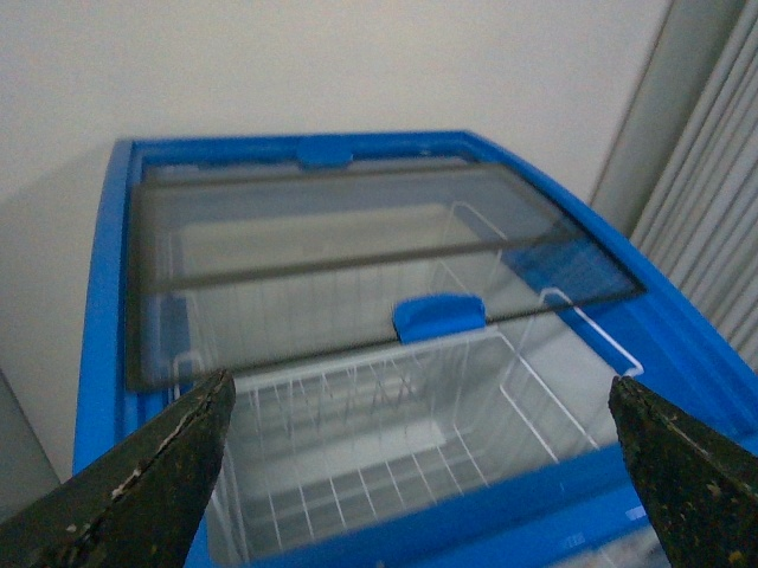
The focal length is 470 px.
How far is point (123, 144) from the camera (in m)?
0.494
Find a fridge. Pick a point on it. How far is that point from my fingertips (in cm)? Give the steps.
Where the fingertips would meet: at (420, 390), depth ≈ 10.2 cm
Fridge: at (424, 318), depth ≈ 38.5 cm
Forward = object depth - fingertip depth = 38.5 - 10.2 = 28.3 cm
Right of the fingertips ≈ 2.8 cm
Down from the fingertips ≈ 0.2 cm
Total distance = sqrt(forward^2 + right^2 + down^2) = sqrt(28.3^2 + 2.8^2 + 0.2^2) = 28.4 cm
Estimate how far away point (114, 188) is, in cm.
43.3
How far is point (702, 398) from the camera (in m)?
0.410
